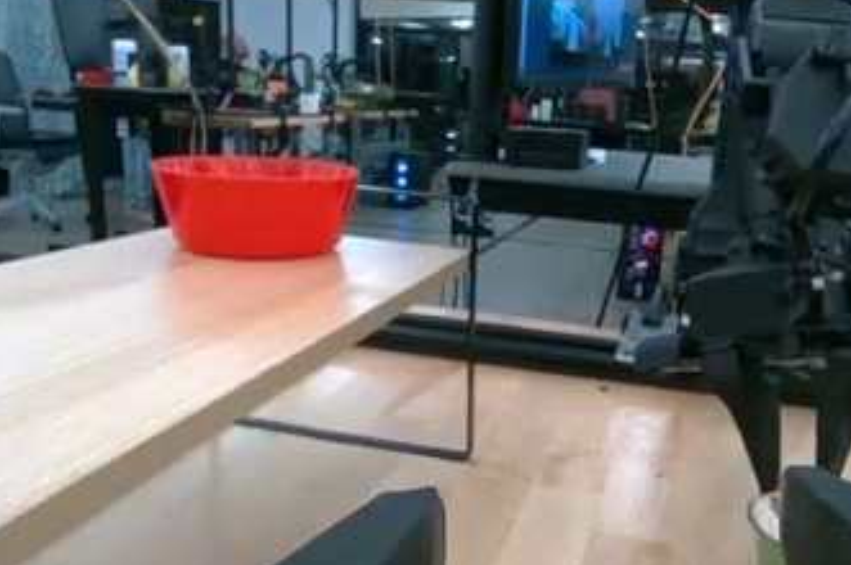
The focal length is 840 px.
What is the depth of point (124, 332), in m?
0.328
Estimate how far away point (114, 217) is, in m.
4.358
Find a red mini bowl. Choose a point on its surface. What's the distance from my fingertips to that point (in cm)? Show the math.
Where the fingertips would meet: pixel (606, 498), depth ≈ 11.0 cm
Red mini bowl: pixel (255, 206), depth ≈ 44.3 cm
Ahead = object depth - fingertip depth = 44.3 - 11.0 = 33.3 cm
Right of the fingertips ≈ -15.6 cm
Down from the fingertips ≈ -9.7 cm
Straight-line distance = √(ahead² + right² + down²) = √(33.3² + (-15.6)² + (-9.7)²) = 38.0 cm
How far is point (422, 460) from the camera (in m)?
0.572
